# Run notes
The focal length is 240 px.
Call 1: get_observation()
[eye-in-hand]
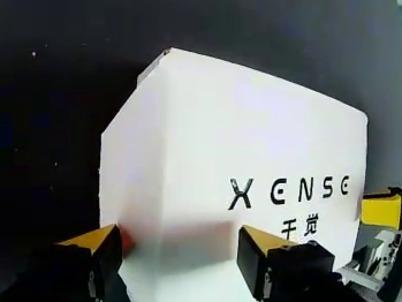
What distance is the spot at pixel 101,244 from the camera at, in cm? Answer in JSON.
{"estimate_cm": 8.7}

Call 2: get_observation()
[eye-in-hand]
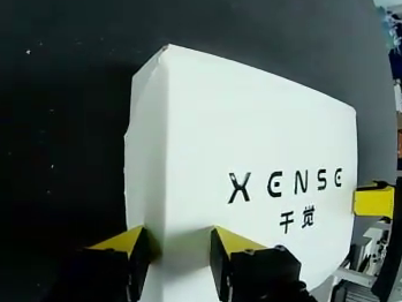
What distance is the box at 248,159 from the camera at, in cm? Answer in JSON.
{"estimate_cm": 12.2}

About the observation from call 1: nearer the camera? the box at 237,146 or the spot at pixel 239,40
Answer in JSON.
{"estimate": "box at 237,146"}

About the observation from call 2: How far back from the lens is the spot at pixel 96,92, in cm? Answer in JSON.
{"estimate_cm": 12.0}

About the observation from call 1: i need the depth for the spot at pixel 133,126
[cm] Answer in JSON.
{"estimate_cm": 11.0}

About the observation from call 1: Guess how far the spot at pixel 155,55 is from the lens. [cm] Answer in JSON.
{"estimate_cm": 13.6}

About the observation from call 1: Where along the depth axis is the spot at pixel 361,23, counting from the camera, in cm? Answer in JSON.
{"estimate_cm": 26.7}

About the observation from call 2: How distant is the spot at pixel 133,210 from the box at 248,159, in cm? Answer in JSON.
{"estimate_cm": 6.2}

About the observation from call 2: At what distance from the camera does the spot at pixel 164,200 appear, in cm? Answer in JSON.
{"estimate_cm": 10.0}

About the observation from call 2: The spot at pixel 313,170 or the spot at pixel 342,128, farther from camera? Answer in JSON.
{"estimate": "spot at pixel 342,128"}

